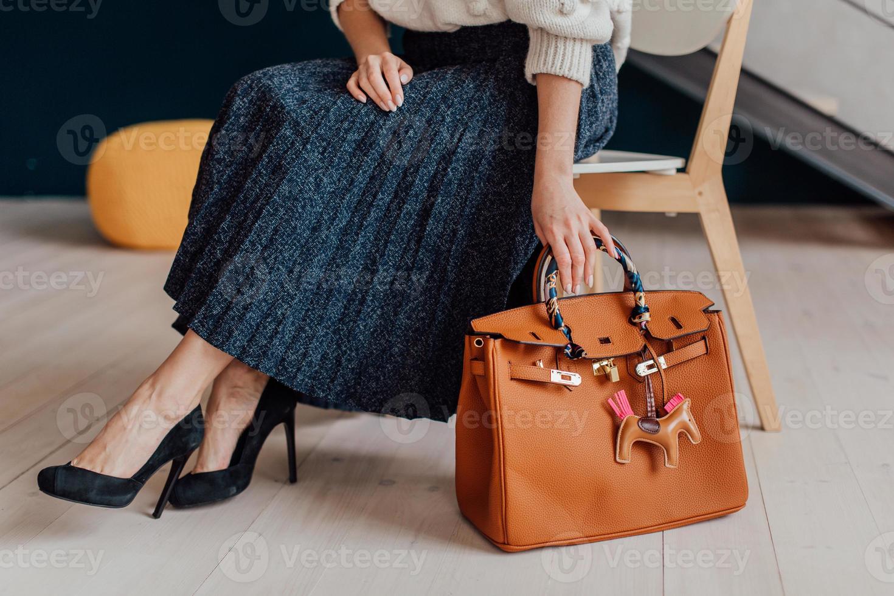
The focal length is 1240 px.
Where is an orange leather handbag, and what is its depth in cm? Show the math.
Pixel: (595, 415)
Edge pixels: (456, 461), (730, 373)
Span in the image = √((730 - 456)² + (461 - 373)²) = 288 px
True span ≈ 36.5 cm
Depth = focal length × true span / span in the image = 1240 × 36.5 / 288 = 157.2 cm
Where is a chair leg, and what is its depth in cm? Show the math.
Pixel: (737, 297)
Edge pixels: (708, 182), (772, 429)
Span in the image = √((772 - 708)² + (429 - 182)²) = 255 px
True span ≈ 39.5 cm
Depth = focal length × true span / span in the image = 1240 × 39.5 / 255 = 192.1 cm
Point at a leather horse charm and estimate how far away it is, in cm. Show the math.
Pixel: (654, 428)
Edge pixels: (618, 428), (697, 428)
Span in the image = 697 - 618 = 79 px
True span ≈ 10.1 cm
Depth = focal length × true span / span in the image = 1240 × 10.1 / 79 = 158.5 cm
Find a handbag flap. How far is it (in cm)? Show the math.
Pixel: (602, 321)
Edge pixels: (473, 329), (707, 317)
Span in the image = √((707 - 473)² + (329 - 317)²) = 234 px
True span ≈ 30.0 cm
Depth = focal length × true span / span in the image = 1240 × 30.0 / 234 = 159.0 cm
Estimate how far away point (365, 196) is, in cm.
169.2
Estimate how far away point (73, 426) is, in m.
1.96
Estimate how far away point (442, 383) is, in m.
1.76
